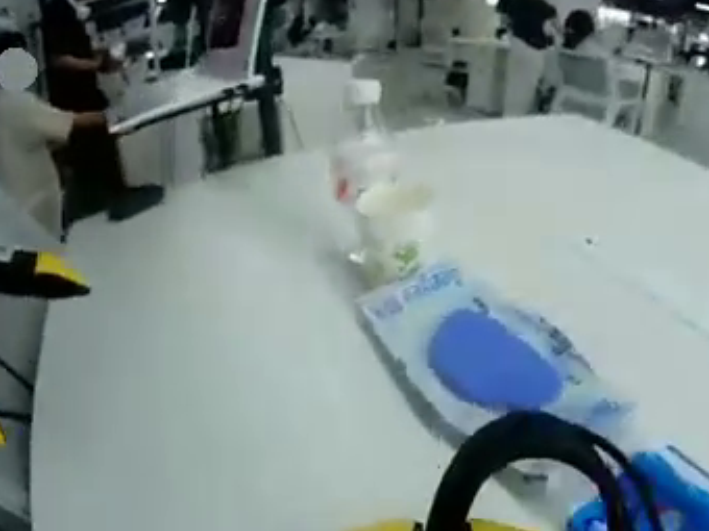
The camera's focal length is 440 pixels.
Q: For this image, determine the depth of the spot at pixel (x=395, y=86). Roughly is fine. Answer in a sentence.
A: That's 4.67 m.
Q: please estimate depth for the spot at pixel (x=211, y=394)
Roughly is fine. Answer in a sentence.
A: It's 0.31 m away.
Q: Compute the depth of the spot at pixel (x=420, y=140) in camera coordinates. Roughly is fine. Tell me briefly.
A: Looks like 0.81 m.
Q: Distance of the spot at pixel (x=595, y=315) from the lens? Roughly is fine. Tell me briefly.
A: Roughly 0.35 m.
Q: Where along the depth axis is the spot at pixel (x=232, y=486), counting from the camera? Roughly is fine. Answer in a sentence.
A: That's 0.24 m.
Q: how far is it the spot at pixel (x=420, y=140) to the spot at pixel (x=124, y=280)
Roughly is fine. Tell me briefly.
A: About 0.58 m.
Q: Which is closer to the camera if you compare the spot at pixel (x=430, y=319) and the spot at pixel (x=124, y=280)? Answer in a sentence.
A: It looks like the spot at pixel (x=430, y=319) is nearer.
